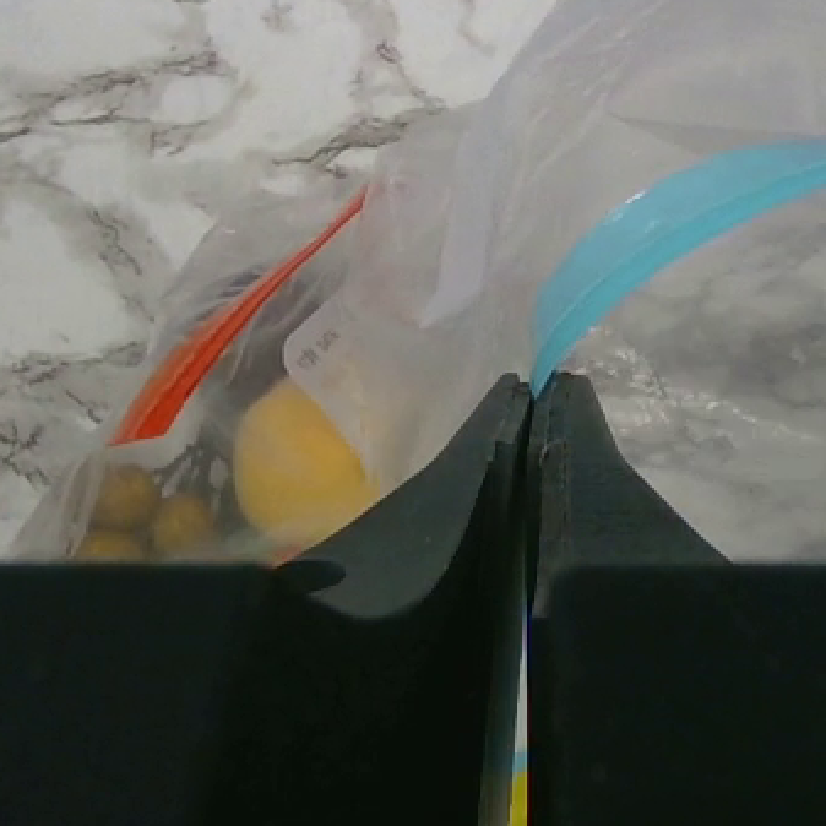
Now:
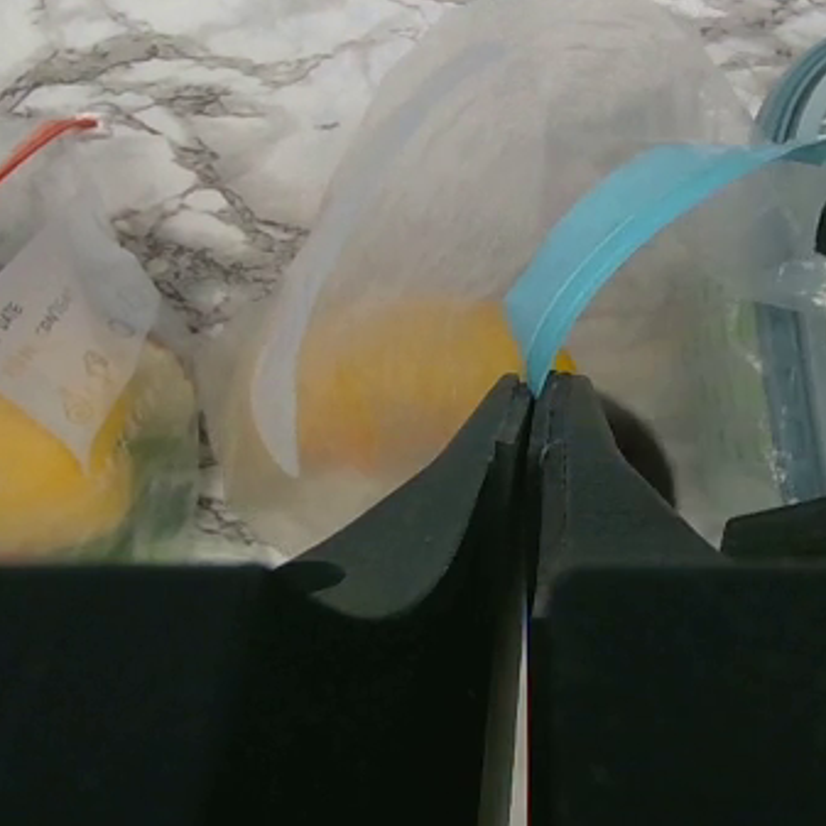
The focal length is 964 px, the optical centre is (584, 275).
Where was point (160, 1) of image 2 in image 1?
[454, 82]
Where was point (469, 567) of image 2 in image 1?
on the gripper
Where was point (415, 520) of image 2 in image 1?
on the gripper
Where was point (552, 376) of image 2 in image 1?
on the gripper
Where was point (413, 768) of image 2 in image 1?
on the gripper
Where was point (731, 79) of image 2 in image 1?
out of view
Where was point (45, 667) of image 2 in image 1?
on the gripper
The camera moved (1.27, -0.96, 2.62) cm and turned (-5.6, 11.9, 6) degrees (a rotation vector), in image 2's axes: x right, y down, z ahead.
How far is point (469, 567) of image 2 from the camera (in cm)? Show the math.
Match in image 1: it moves with the camera, so can't triangulate
Depth by eye ≈ 7.8 cm
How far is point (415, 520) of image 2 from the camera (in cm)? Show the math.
Match in image 1: it moves with the camera, so can't triangulate
Depth by eye ≈ 8.8 cm
